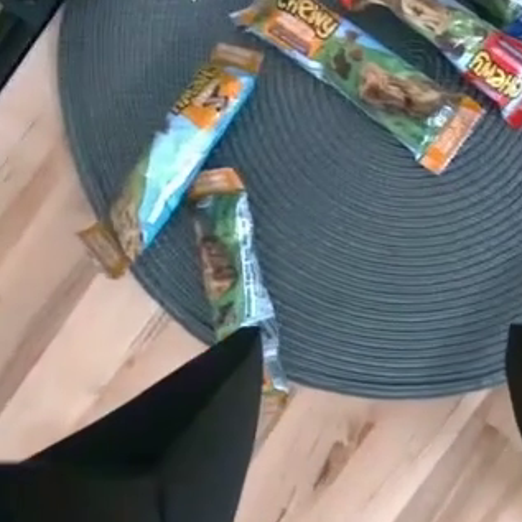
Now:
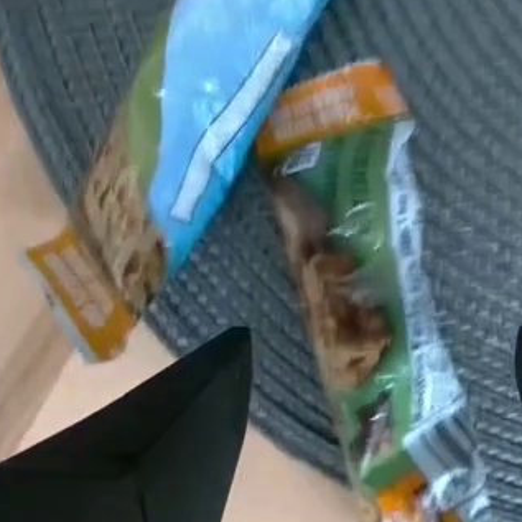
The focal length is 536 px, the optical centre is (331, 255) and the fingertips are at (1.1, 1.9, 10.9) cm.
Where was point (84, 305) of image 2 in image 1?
[105, 256]
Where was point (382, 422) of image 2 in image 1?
[230, 314]
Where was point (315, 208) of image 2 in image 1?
[208, 223]
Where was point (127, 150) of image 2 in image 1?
[131, 196]
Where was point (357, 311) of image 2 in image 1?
[222, 267]
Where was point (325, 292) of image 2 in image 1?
[209, 258]
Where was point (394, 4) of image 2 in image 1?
[248, 144]
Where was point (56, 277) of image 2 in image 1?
[91, 245]
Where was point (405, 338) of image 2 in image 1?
[242, 279]
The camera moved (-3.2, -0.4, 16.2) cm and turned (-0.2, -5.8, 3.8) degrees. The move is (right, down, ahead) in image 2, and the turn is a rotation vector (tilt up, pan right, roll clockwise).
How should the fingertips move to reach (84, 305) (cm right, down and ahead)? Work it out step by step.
In image 1: (105, 256)
Lens distortion: small
Without the rotation = (105, 256) rotated by (0.2, 5.8, -3.8) degrees = (167, 267)
Disparity in x = 167 − 84 = 83 px
Pixels from centre = 167 − 331 = -164 px
Depth = (focal length × move right − pixels from centre × move ahead) / disparity = (536 × (-3.2) − (-164) × 16.2) / 83 = (-1715.2 − (-2656.8)) / 83 = 941.6 / 83 = 11.3 cm
Right of the camera = (x − centre x) × depth / focal length = (84 − 331) × 11.3 / 536 = -5.2 cm
Down from the camera = (y − centre y) × depth / focal length = (305 − 255) × 11.3 / 536 = 1.1 cm
From the fingertips = (right, down, depth) − fingertips = (-5.2, 1.1, 11.3) − (1.1, 1.9, 10.9) = (-6.3, -0.8, 0.4) cm
Between the fingers? no
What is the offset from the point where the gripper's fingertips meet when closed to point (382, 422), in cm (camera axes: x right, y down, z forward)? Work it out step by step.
In image 1: (230, 314)
Lens distortion: small
Without the rotation = (230, 314) rotated by (0.2, 5.8, -3.8) degrees = (289, 316)
Disparity in y = 316 − 422 = -106 px
Pixels from centre = 316 − 255 = 61 px
Depth = (focal length × move down − pixels from centre × move ahead) / disparity = (536 × (-0.4) − 61 × 16.2) / (-106) = (-214.4 − 988.2) / (-106) = -1202.6 / (-106) = 11.3 cm
Right of the camera = (x − centre x) × depth / focal length = (382 − 331) × 11.3 / 536 = 1.1 cm
Down from the camera = (y − centre y) × depth / focal length = (422 − 255) × 11.3 / 536 = 3.5 cm
From the fingertips = (right, down, depth) − fingertips = (1.1, 3.5, 11.3) − (1.1, 1.9, 10.9) = (0.0, 1.6, 0.4) cm
Between the fingers? maybe
